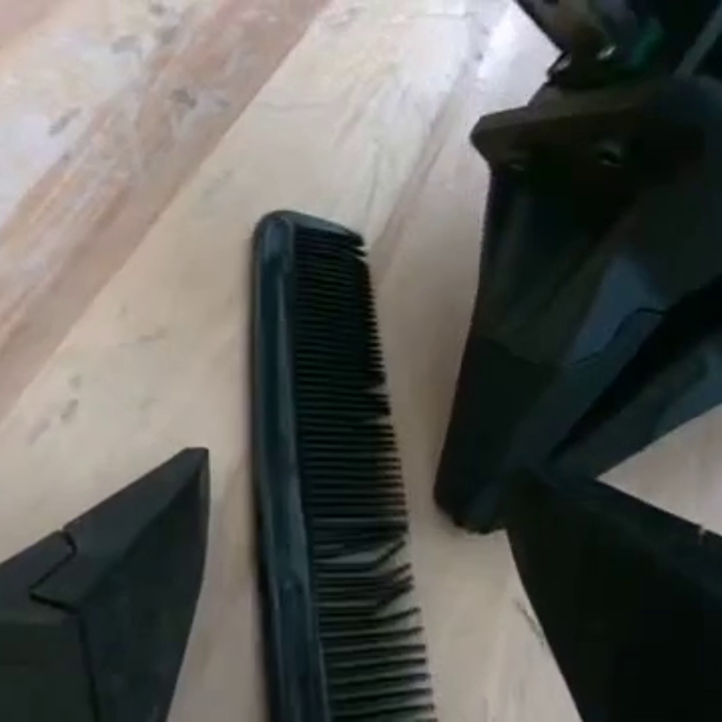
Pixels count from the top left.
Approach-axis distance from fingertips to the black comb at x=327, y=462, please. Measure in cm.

0.8 cm.

